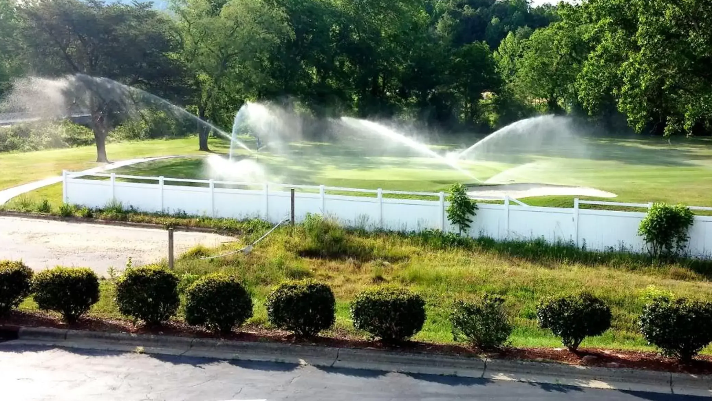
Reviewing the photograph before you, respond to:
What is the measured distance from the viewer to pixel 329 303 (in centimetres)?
1097

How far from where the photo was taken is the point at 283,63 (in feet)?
189

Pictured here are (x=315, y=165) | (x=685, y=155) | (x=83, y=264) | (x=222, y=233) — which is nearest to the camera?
(x=83, y=264)

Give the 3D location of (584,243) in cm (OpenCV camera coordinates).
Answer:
(581, 110, 1887)

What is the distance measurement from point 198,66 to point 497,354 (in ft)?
130

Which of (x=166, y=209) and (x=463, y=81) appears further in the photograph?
(x=463, y=81)

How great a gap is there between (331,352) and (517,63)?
66.4 m

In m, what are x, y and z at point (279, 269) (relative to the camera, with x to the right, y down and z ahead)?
(-1.73, 1.56, 17.38)

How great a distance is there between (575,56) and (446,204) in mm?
14408

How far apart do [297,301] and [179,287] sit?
4834 millimetres

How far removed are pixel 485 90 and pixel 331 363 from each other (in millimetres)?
68505

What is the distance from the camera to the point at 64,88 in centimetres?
4242

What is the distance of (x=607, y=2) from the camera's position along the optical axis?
78.9 feet

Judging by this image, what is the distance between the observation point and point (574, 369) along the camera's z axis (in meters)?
9.63

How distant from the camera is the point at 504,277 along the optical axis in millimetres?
16200

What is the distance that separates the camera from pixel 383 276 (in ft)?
55.1

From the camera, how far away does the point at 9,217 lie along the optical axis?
25629 millimetres

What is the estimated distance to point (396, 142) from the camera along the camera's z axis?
57.9 m

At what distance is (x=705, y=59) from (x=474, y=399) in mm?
16233

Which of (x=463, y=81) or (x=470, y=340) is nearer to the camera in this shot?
(x=470, y=340)

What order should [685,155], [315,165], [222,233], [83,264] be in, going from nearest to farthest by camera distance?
1. [83,264]
2. [222,233]
3. [315,165]
4. [685,155]

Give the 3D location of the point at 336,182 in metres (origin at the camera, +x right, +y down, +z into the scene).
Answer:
(-0.80, -0.78, 32.47)
